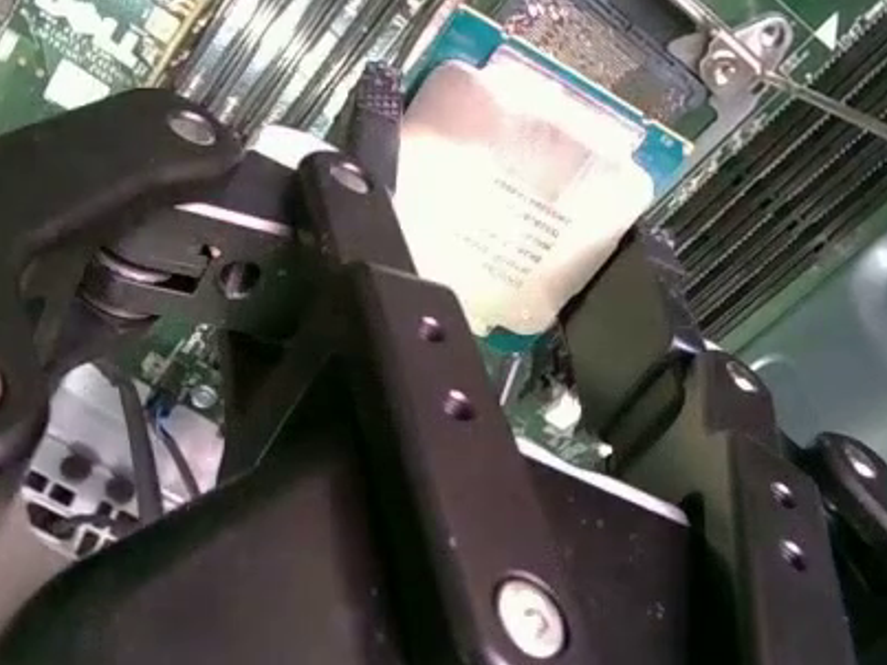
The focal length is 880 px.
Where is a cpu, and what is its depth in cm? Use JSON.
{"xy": [513, 188], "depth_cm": 14.2}
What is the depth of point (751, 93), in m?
0.206
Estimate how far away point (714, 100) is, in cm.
20.8
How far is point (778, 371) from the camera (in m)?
0.234
